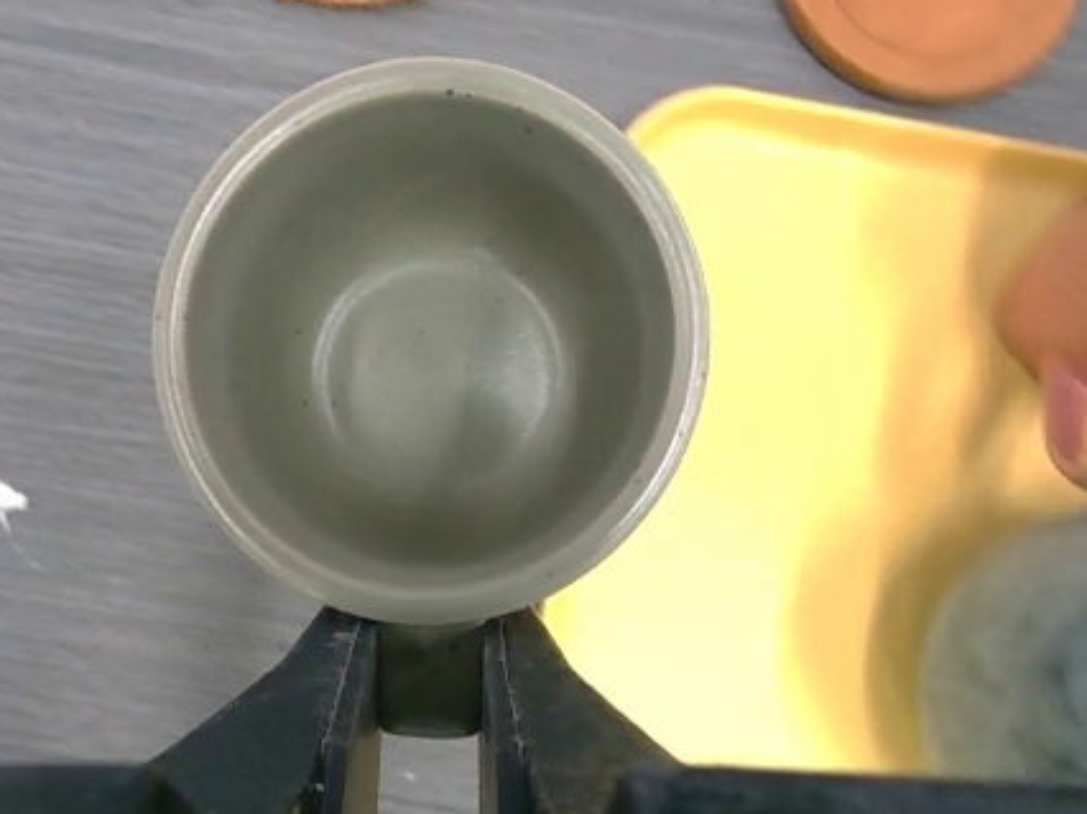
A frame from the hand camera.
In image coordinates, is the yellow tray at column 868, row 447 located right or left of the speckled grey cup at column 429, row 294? Right
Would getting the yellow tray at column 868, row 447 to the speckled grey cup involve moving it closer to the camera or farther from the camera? Closer
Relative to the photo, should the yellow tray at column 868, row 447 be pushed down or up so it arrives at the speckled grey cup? Up
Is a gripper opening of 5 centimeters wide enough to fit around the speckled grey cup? No
